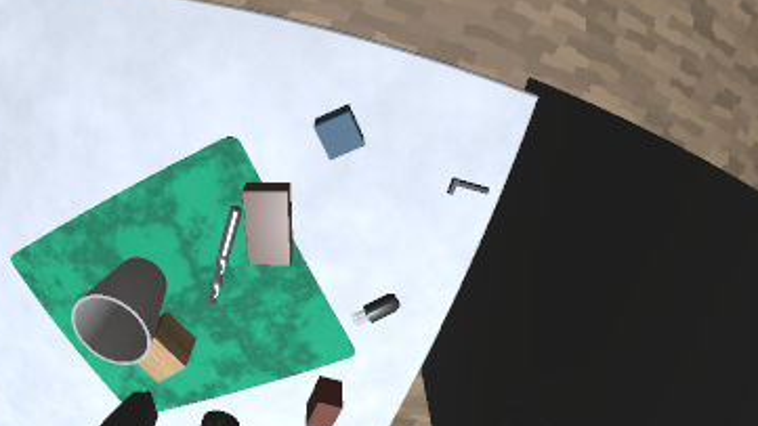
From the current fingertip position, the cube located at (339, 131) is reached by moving 0.0 centimeters to the right, 0.7 centimeters up and 26.2 centimeters forward.
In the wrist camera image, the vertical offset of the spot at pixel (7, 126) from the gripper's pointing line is 1.8 centimeters up.
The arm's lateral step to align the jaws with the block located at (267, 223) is 5.8 centimeters to the left.
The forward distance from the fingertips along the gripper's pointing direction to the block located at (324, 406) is 25.7 centimeters.
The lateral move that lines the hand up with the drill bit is 9.9 centimeters to the left.
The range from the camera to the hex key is 38.4 centimeters.
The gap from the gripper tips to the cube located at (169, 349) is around 35.8 centimeters.
